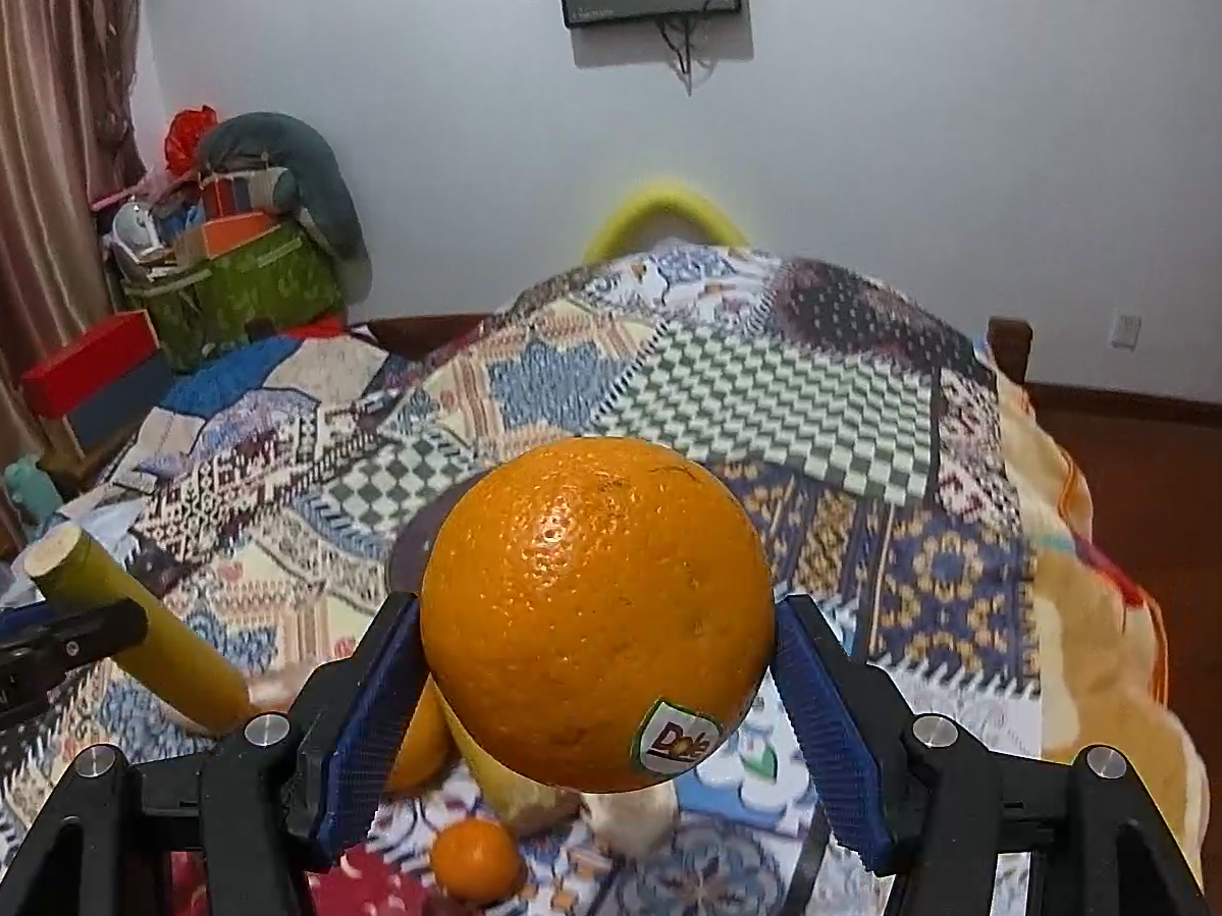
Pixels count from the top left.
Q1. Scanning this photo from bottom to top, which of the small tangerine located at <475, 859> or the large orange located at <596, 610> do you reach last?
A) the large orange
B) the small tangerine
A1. A) the large orange

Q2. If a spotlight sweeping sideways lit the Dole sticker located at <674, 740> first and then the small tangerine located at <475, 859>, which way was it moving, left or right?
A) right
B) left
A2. B) left

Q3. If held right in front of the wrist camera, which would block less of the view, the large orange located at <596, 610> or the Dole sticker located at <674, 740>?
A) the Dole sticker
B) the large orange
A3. A) the Dole sticker

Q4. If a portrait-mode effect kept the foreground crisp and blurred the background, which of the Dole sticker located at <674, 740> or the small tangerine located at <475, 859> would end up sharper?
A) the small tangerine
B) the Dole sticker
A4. B) the Dole sticker

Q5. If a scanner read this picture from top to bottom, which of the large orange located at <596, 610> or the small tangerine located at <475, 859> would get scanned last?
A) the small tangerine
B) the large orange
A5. A) the small tangerine

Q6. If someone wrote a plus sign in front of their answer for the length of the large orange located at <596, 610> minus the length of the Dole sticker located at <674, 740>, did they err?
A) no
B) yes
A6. A) no

